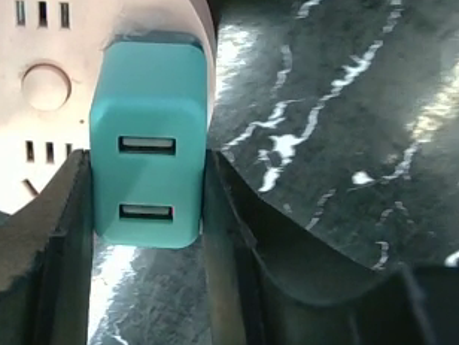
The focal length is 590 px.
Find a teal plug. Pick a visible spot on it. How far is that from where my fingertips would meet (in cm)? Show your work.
Where the fingertips would meet: at (149, 164), depth ≈ 14.9 cm
Teal plug: at (148, 108), depth ≈ 12.4 cm
Forward = object depth - fingertip depth = 12.4 - 14.9 = -2.5 cm
Right of the fingertips ≈ 0.0 cm
Down from the fingertips ≈ -1.5 cm
Straight-line distance = √(forward² + right² + down²) = √((-2.5)² + 0.0² + (-1.5)²) = 2.9 cm
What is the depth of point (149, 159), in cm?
12.9
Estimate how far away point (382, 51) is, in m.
0.188
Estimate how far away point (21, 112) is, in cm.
17.3
